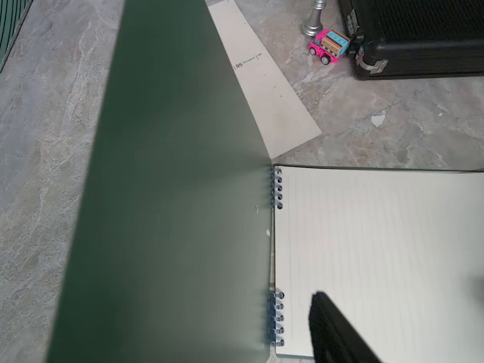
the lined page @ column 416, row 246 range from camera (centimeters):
28.0
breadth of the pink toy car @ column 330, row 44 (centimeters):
4.5
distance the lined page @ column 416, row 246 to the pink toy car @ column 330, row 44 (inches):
9.8
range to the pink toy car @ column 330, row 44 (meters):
0.354
